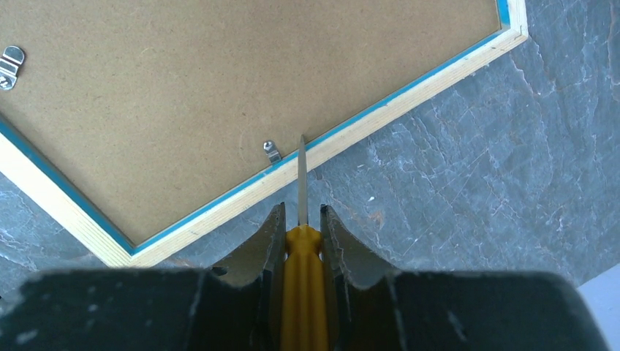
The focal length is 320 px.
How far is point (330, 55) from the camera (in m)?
0.203
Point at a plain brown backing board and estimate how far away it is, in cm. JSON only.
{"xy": [162, 83], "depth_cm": 18.1}
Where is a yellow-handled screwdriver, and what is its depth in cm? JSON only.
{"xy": [304, 336], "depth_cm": 8.7}
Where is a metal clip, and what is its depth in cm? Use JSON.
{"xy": [270, 148], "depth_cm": 21.4}
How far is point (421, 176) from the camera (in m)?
0.275
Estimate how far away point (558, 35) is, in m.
0.263
